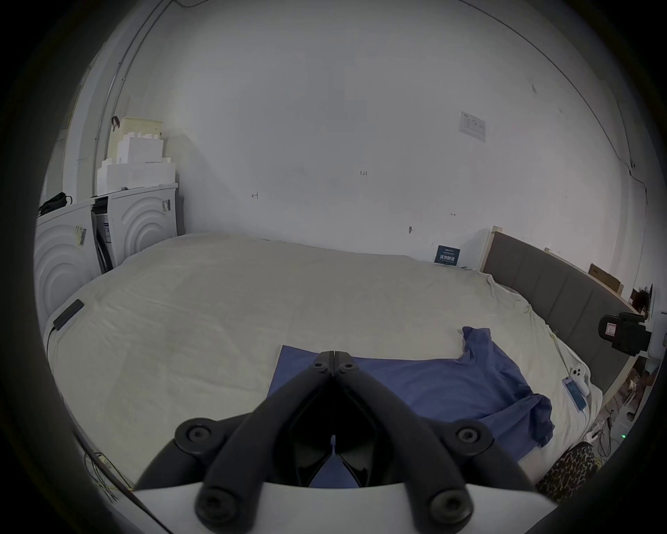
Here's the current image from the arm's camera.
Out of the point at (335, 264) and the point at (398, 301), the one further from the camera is the point at (335, 264).
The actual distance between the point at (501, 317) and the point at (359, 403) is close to 33.6 inches.
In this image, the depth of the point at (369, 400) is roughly 2.5 inches.
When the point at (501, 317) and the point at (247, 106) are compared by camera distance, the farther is the point at (247, 106).
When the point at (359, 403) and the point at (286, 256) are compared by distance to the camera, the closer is the point at (359, 403).
